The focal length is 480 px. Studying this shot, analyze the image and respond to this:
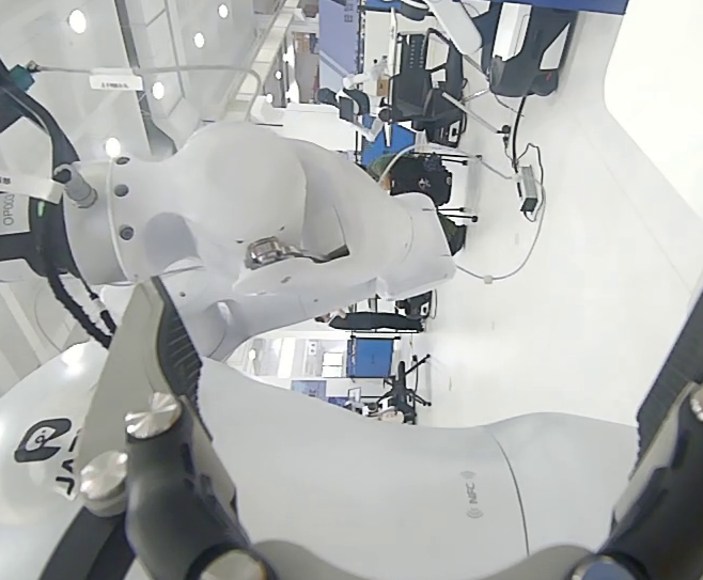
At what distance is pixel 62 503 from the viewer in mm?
371

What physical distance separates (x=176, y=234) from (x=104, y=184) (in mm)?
45

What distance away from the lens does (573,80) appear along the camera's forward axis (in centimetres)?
210.1

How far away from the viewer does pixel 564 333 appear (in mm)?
2147

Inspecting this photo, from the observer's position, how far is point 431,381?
4.566 m

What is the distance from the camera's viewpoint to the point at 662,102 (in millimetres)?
460

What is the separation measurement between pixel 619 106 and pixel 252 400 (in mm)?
552

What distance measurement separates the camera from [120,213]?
0.294 m

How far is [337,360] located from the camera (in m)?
4.532

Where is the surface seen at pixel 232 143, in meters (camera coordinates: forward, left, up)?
(0.287, 0.067, 0.087)

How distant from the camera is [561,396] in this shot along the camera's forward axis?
7.051ft

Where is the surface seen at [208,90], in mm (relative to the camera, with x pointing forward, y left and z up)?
(5299, 1501, 2201)

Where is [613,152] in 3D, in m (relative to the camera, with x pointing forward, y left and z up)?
(1.763, -1.089, 0.572)

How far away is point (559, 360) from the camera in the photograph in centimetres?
218.2

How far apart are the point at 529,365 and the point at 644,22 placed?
2258 millimetres

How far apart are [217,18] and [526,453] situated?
20.677ft
